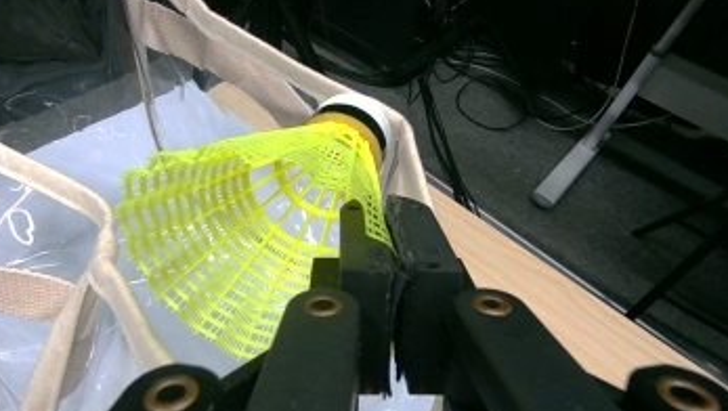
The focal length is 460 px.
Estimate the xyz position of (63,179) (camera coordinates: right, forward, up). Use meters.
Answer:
(-0.107, 0.157, 0.009)

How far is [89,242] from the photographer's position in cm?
32.5

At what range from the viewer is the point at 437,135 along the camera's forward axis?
1.52 m

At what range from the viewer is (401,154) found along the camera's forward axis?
15.0cm

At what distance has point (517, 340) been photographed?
64 mm

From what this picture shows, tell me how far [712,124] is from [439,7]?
3.011 feet

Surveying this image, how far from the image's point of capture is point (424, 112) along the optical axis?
159.1 cm

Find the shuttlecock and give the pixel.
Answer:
(246, 240)

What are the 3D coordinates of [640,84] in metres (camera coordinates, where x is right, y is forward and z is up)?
(0.811, 1.368, 0.354)

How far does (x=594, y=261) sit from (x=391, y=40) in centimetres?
94.0

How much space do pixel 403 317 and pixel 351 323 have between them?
0.02 metres

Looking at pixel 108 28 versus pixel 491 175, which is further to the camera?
pixel 491 175

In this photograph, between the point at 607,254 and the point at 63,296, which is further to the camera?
the point at 607,254

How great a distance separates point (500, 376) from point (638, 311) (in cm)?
120.5

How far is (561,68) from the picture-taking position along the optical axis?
188.3 cm

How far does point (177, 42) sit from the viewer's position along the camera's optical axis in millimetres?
244

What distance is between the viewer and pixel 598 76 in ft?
5.79
